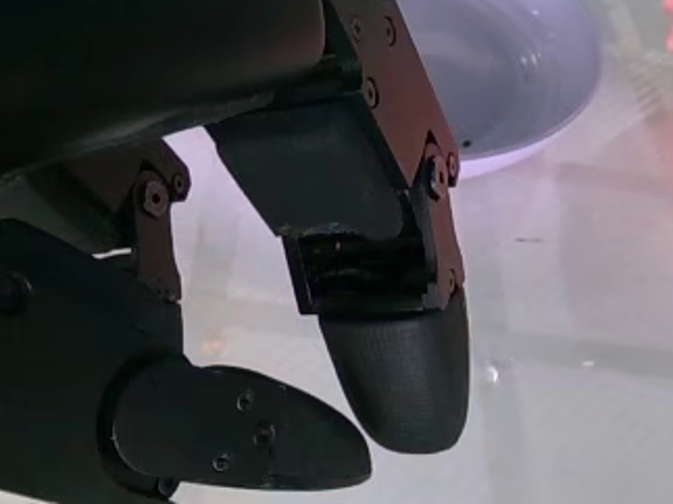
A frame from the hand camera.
Which is closer: point 661,225, point 615,334?
(a) point 615,334
(b) point 661,225
(a)
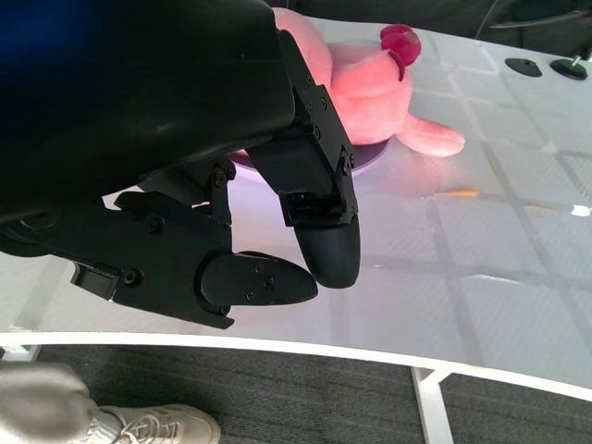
Which is closer: point 309,394, point 523,227?
(a) point 309,394
(b) point 523,227
(b)
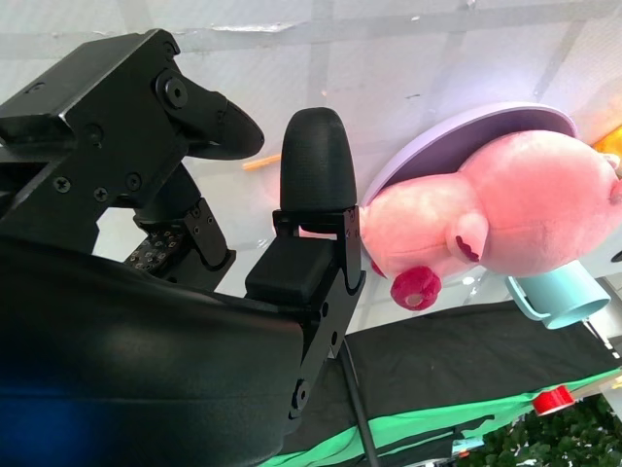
Which is closer: point 578,411, point 502,254?
(a) point 578,411
(b) point 502,254
(b)
